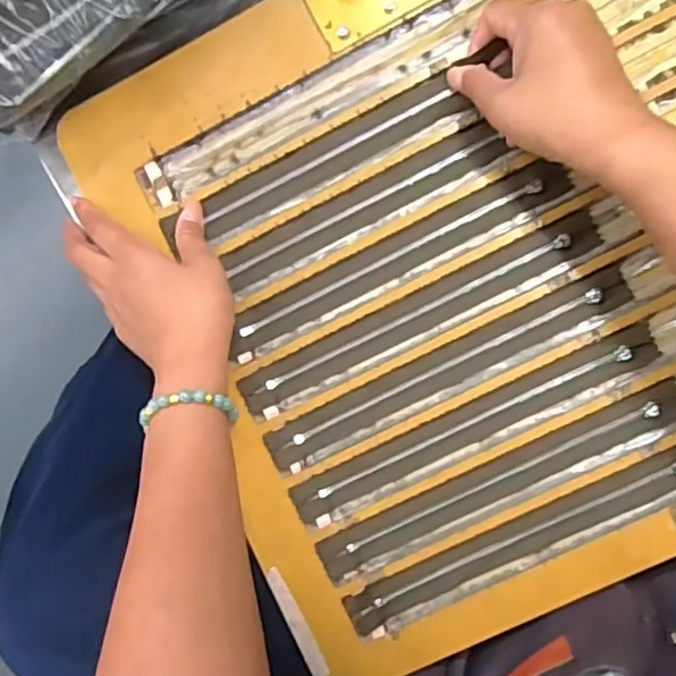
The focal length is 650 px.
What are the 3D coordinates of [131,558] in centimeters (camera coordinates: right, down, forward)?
(-10.6, 11.3, 32.8)

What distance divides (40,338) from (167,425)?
120.8 centimetres

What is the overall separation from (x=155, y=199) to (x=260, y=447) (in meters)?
0.187

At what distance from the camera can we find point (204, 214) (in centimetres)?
44.8

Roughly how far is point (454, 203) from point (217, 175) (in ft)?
0.541

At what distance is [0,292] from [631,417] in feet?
4.394

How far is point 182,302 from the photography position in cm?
39.1

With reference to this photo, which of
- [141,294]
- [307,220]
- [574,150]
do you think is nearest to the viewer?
[574,150]

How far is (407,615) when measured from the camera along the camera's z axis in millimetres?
433

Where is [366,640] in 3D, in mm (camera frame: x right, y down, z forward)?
(20, 203, 431)

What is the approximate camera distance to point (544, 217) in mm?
426

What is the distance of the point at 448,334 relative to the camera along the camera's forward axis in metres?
0.436

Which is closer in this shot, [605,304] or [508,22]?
[508,22]

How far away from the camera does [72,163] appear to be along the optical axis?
1.480 ft

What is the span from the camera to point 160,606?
30.6cm

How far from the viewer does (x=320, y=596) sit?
0.434 meters

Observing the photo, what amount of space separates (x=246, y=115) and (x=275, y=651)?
0.370 meters

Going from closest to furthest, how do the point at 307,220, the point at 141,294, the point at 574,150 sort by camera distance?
the point at 574,150
the point at 141,294
the point at 307,220

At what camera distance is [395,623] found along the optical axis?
0.433 metres

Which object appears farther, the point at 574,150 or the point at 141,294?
the point at 141,294

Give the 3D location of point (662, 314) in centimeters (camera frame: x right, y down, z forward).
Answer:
(21.1, -1.5, 41.8)

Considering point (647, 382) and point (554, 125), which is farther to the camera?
point (647, 382)

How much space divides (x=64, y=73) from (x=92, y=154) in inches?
2.18
